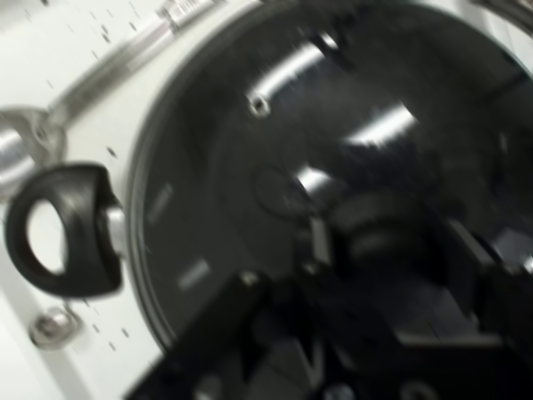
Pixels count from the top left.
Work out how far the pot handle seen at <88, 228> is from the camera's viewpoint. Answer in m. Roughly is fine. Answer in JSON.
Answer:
{"answer_m": 0.23}
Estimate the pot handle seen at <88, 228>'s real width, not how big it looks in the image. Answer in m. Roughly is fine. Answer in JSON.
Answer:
{"answer_m": 0.06}
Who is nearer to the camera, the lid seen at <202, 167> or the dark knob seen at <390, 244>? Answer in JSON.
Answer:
{"answer": "dark knob"}
